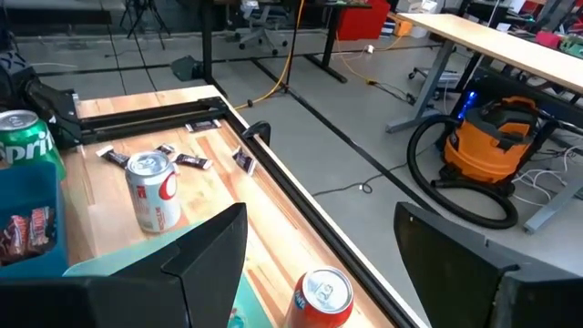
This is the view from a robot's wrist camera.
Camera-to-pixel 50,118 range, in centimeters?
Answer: 53.3cm
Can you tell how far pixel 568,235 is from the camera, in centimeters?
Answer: 187.8cm
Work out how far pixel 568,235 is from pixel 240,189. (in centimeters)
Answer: 230.8cm
